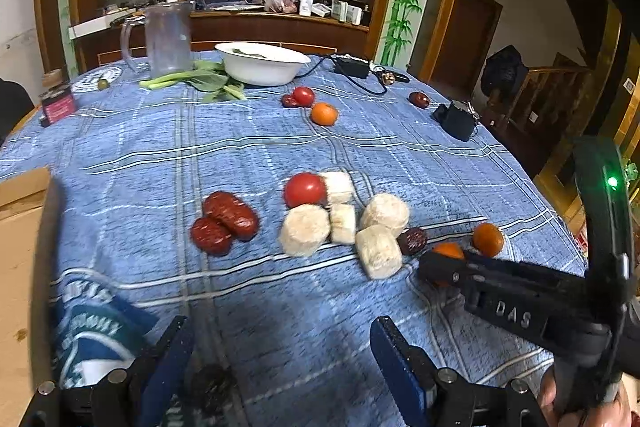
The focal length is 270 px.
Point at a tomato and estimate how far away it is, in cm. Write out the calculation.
Location: (304, 186)
Edges: (283, 192), (324, 186)
Size in pixels = √((324 − 283)² + (192 − 186)²) = 41 px
Physical size ≈ 3.2 cm
Depth = focal length × physical size / size in pixels = 270 × 3.2 / 41 = 21.1 cm
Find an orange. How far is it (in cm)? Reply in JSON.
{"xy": [487, 239], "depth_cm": 20.0}
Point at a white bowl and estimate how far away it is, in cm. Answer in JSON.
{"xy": [279, 64], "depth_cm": 33.3}
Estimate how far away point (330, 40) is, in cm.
76.4
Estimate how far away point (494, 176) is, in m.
0.317
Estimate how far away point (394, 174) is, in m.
0.273
